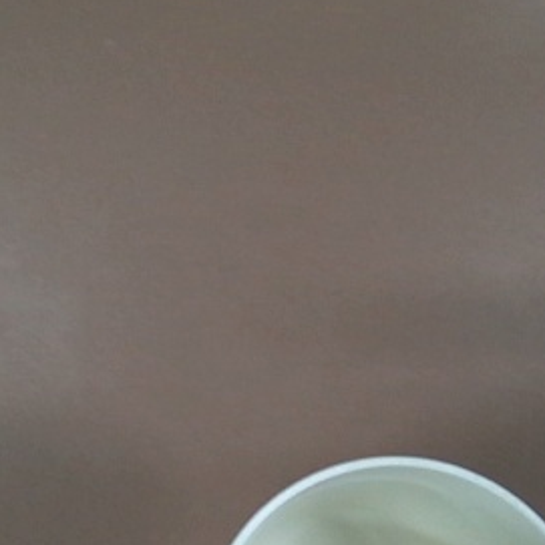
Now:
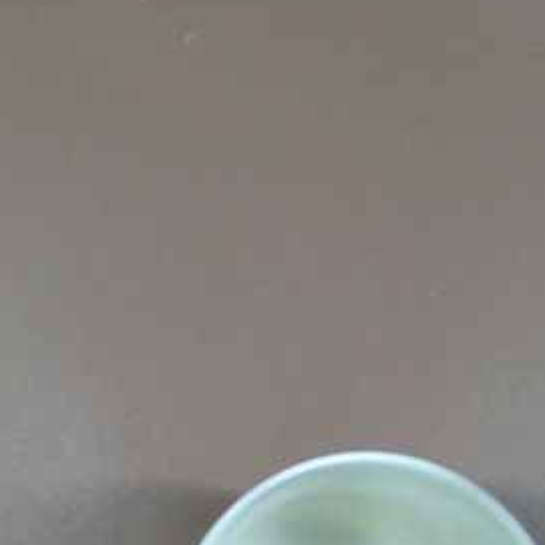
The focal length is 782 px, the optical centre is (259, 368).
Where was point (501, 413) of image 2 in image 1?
[331, 304]
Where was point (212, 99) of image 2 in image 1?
[127, 88]
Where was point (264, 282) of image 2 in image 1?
[170, 223]
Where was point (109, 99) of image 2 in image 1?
[54, 93]
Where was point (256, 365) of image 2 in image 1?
[167, 280]
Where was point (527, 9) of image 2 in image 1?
out of view
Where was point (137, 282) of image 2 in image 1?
[85, 227]
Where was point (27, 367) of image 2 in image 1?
[18, 289]
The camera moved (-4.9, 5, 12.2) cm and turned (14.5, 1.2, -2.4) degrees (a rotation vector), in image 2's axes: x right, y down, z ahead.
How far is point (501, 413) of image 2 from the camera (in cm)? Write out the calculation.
Same point in image 1: (331, 304)
Lens distortion: small
Corrected for the turn = (331, 304) rotated by (-14.5, -1.2, 2.4) degrees = (314, 506)
Parallax in x = 314 - 501 = -187 px
Pixels from centre = 314 - 259 = 55 px
Depth = (focal length × move right - pixels from centre × move ahead) / parallax = (782 × (-4.9) - 55 × 12.2) / (-187) = (-3831.8 - 671) / (-187) = -4502.8 / (-187) = 24.1 cm
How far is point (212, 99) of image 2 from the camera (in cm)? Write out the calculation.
Same point in image 1: (127, 88)
Lens distortion: small
Corrected for the turn = (127, 88) rotated by (-14.5, -1.2, 2.4) degrees = (125, 291)
Parallax in y = 291 - 99 = 192 px
Pixels from centre = 291 - 368 = -77 px
Depth = (focal length × move down - pixels from centre × move ahead) / parallax = (782 × 5 - (-77) × 12.2) / 192 = (3910 - (-939.4)) / 192 = 4849.4 / 192 = 25.3 cm
